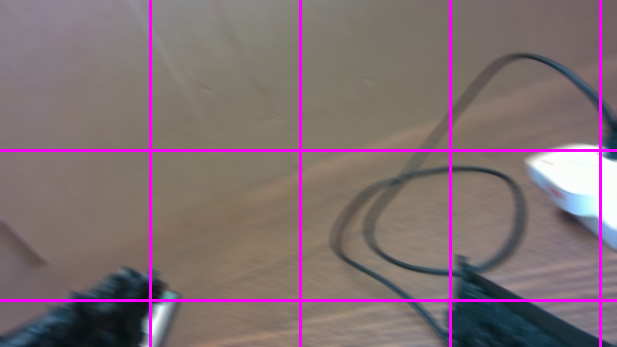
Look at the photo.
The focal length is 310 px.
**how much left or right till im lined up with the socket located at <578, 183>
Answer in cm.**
21.8 centimeters right.

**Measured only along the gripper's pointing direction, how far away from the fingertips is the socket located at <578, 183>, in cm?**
Roughly 15.2 centimeters.

